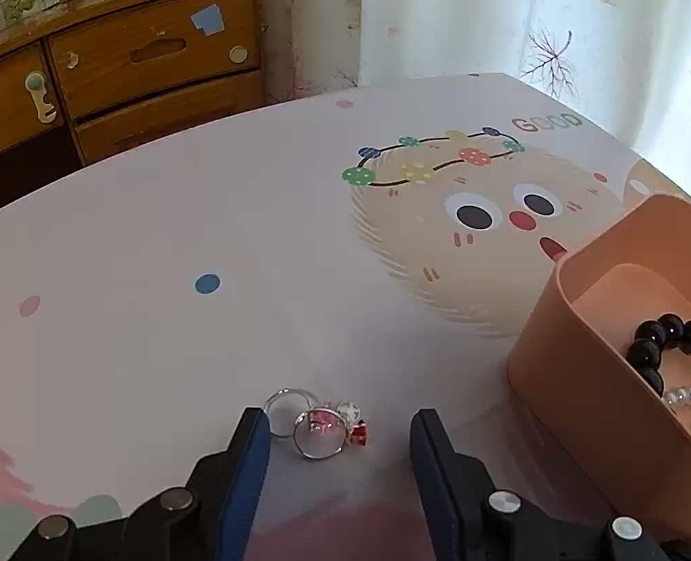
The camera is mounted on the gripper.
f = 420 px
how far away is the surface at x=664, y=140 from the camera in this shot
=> 25.6cm or so.
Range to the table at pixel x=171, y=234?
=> 18.8cm.
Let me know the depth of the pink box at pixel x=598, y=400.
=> About 10.3cm.
